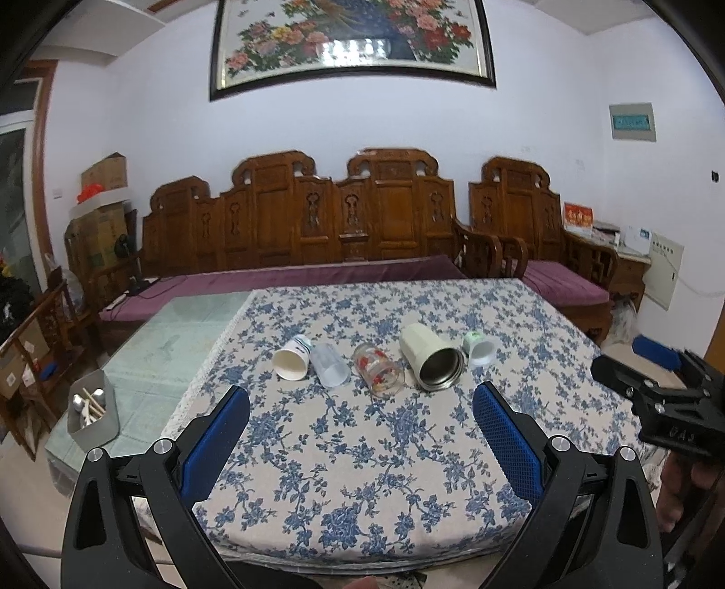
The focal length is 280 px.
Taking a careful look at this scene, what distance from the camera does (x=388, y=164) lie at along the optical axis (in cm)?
143.0

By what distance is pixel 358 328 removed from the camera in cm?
68.8

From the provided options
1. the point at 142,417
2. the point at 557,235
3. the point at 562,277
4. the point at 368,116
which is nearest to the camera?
the point at 142,417

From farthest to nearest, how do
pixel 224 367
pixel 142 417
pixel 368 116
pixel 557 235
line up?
pixel 557 235
pixel 368 116
pixel 224 367
pixel 142 417

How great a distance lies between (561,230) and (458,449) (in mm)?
1774

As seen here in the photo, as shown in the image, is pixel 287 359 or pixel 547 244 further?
pixel 547 244

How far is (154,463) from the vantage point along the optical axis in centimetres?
5.5

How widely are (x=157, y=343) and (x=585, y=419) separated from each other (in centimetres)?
104.6

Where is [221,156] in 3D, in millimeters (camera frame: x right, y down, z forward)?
(-887, -957, 1401)

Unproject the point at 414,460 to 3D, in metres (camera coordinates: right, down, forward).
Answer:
(0.075, 0.219, 0.353)

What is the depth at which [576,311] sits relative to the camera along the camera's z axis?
1.039 meters

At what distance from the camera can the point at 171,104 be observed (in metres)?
1.194

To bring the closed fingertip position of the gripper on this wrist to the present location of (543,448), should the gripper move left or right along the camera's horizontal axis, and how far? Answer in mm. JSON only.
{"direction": "right", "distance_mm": 58}

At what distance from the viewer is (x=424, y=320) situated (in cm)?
71.2

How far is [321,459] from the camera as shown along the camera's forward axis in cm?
36.0

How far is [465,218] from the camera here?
1.570m

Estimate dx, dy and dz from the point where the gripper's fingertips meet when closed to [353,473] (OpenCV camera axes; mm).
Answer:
(-12, 195, 208)

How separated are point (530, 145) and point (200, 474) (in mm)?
2057

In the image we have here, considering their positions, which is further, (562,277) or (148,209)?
(148,209)

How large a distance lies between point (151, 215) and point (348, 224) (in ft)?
4.652

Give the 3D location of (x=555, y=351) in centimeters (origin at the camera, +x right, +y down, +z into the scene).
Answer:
(46.2, 10.3, 54.6)

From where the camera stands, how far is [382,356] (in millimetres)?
486

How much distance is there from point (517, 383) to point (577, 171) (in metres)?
1.893

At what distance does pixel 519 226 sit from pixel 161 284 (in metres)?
2.269

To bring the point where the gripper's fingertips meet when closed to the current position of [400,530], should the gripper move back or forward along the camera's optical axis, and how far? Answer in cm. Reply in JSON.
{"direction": "forward", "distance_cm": 12.4}

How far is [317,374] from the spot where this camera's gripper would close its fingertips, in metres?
0.390
